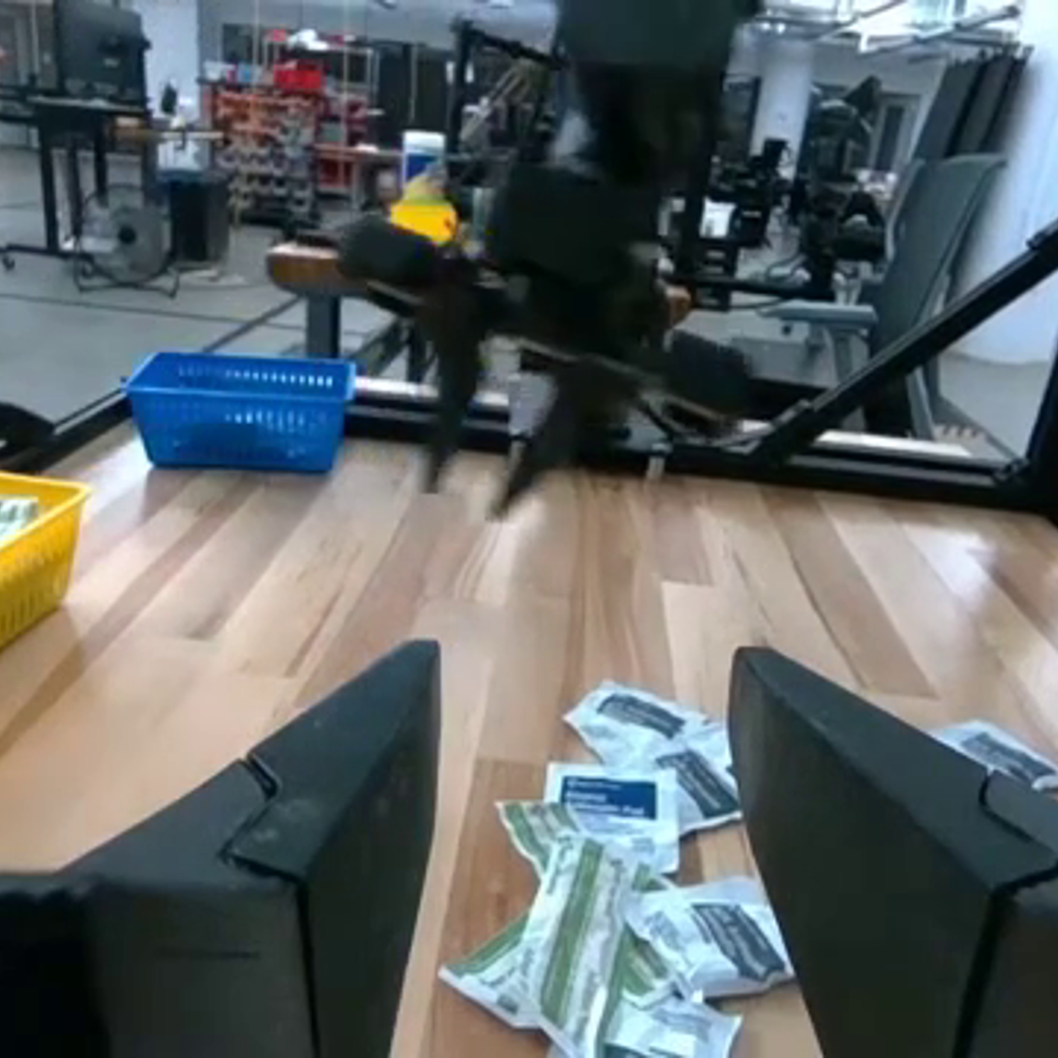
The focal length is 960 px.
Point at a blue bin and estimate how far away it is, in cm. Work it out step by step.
Location: (245, 412)
Edge pixels: (132, 407), (341, 416)
Size in the image = sqrt((341 - 132)^2 + (416 - 407)^2) = 209 px
Real size: about 14.1 cm
Depth = focal length * real size / size in the image = 960 * 14.1 / 209 = 64.8 cm
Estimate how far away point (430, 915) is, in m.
0.314
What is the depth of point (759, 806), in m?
0.097
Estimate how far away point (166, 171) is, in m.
3.910
